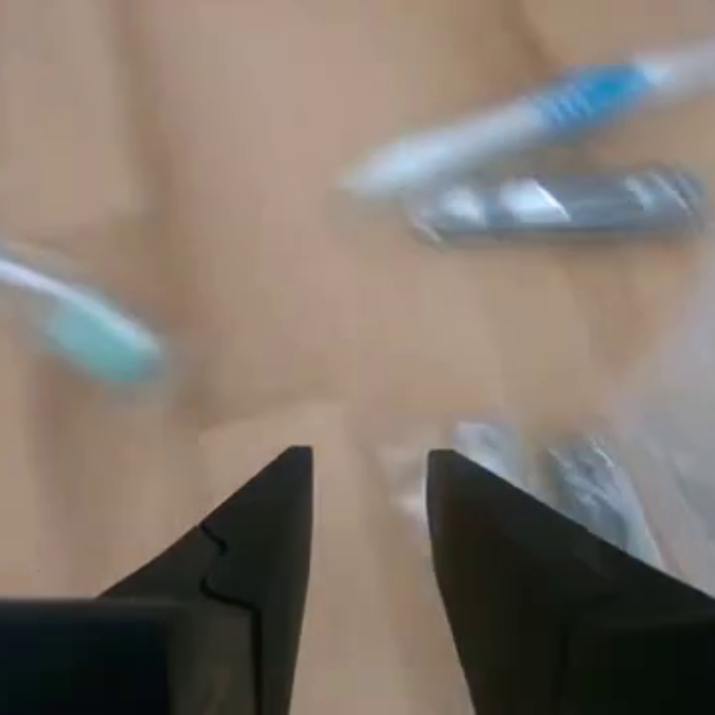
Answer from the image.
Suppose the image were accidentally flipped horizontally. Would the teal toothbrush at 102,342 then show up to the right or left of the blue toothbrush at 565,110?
Right.
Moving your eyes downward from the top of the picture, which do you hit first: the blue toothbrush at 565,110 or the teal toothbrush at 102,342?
The blue toothbrush.
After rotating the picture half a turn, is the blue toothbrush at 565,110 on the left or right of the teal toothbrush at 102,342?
Left.
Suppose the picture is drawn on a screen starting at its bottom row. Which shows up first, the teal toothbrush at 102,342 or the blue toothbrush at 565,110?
The teal toothbrush.
